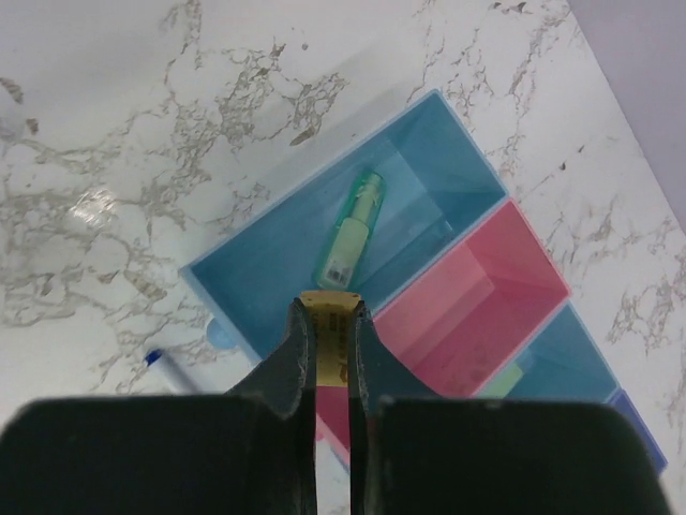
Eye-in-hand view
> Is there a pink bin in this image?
Yes
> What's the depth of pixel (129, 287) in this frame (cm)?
24.4
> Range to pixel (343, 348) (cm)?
14.0
